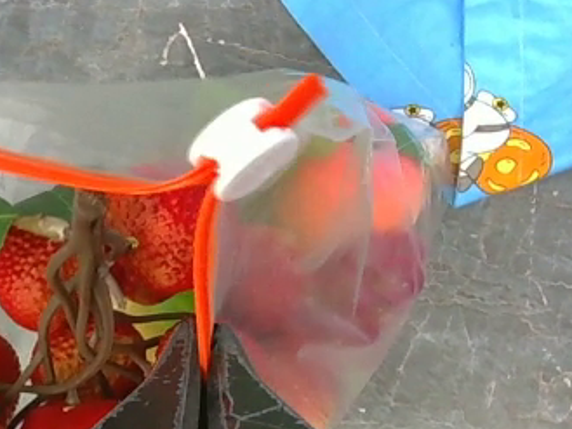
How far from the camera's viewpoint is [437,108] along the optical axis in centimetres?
34.7

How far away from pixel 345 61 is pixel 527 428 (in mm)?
199

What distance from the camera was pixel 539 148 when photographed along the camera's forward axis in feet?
1.060

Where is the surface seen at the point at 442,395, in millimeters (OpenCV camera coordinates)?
(75, 87, 331)

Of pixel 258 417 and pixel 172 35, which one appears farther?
pixel 172 35

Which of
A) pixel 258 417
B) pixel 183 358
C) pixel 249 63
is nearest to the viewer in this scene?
pixel 258 417

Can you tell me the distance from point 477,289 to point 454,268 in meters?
0.014

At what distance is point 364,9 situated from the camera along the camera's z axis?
0.360 m

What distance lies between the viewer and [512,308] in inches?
12.98

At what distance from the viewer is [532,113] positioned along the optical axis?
330 millimetres

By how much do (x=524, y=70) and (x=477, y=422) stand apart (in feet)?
0.551

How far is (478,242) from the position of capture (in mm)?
337

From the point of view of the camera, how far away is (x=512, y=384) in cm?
32.5

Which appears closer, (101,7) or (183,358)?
(183,358)

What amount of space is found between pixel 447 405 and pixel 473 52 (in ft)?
0.557

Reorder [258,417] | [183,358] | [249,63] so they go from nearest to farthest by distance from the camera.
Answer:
[258,417], [183,358], [249,63]

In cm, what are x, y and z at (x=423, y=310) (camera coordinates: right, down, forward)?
(6.6, 4.7, 33.7)

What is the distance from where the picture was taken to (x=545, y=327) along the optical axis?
32.6cm

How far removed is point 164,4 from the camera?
38.7 cm

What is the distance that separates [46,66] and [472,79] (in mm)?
241

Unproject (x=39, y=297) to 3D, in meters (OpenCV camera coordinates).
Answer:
(-0.060, 0.020, 0.160)
